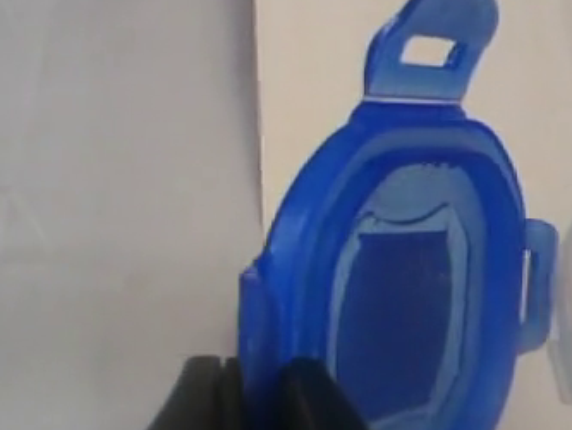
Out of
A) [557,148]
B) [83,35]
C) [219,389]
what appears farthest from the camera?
[83,35]

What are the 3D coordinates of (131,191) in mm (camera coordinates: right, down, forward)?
(-102, -15, 555)

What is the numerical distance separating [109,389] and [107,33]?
0.24 metres

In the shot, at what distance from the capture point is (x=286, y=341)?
12.7 cm

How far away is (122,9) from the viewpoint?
586mm

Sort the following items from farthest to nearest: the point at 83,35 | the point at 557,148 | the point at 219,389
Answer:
the point at 83,35
the point at 557,148
the point at 219,389

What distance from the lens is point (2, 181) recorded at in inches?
20.11

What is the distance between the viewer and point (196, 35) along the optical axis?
2.015 feet

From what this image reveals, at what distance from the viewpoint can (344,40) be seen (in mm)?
545

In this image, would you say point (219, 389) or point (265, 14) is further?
point (265, 14)

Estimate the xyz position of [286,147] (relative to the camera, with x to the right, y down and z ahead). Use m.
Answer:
(0.000, -0.047, 0.587)

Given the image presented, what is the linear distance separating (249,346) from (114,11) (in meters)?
0.50

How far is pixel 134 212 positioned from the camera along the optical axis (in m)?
0.55

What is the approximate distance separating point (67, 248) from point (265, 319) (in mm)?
419

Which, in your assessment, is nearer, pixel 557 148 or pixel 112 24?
pixel 557 148

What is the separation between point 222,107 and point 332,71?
0.10m

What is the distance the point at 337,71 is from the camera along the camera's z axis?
54.8 cm

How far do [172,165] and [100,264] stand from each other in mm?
88

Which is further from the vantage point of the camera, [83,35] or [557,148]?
[83,35]

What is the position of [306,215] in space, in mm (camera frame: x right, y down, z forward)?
(3, 0, 133)

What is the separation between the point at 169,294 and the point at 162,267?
0.74 inches

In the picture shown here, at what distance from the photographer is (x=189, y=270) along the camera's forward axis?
0.56m

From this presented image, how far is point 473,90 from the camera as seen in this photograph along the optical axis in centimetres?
45.1
